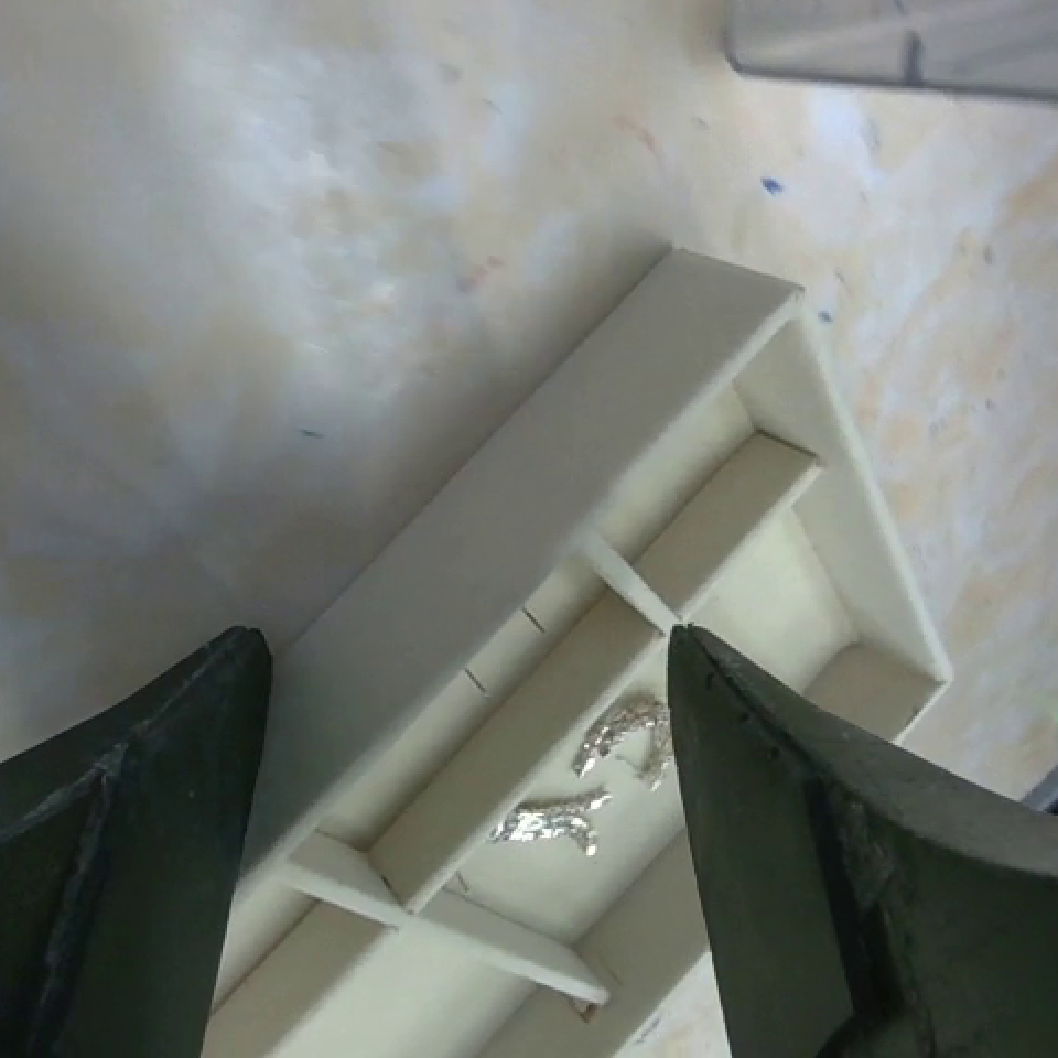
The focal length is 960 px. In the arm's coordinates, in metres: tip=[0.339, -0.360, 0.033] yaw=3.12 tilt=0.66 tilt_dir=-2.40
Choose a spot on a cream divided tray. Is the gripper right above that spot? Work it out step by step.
Cream divided tray: at (470, 904)
Spot straight below the gripper: (408, 601)
Gap right in the image ≈ 0.011 m
Gap up in the image ≈ -0.074 m
Image right, in the arm's axes = (cos(yaw), sin(yaw)) = (cos(3.12), sin(3.12)) = (-1.000, 0.022)
Image up, in the arm's axes = (-sin(yaw), cos(yaw)) = (-0.022, -1.000)
Move = gap right × image right + gap up × image up = 0.011 × (-1.000, 0.022) + (-0.074) × (-0.022, -1.000) = (-0.009, 0.074) m
Goal = tip + move = (0.339, -0.360) + (-0.009, 0.074) = (0.330, -0.286) m
Distance to move = √((-0.009)² + 0.074²) = 0.075 m
Lined up (within 0.02 m)? 0.075 ≥ 0.02, so no
